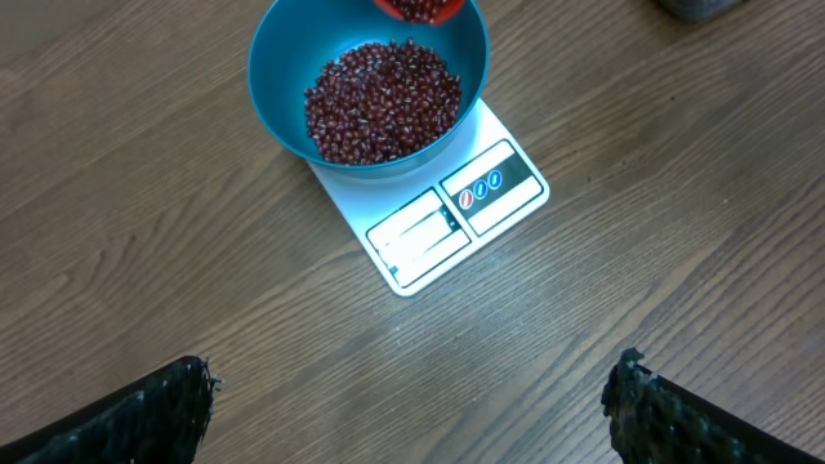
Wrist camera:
<question>For alignment with the white scale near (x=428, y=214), what lateral step should the arm take?</question>
<answer>12 mm to the right.</answer>
<question>does the gripper need to shift left to line up with the blue bowl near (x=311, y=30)
(yes/no)</question>
<answer>Yes.</answer>
<question>Per the end effector's camera, does it need to go up or down to point at the blue bowl?</question>
<answer>Up.</answer>
<question>Along the approach direction, how far must the gripper still advance to reach the blue bowl?</question>
<answer>Roughly 301 mm.</answer>
<question>Estimate the camera's range to the white scale.</question>
<answer>Roughly 342 mm.</answer>
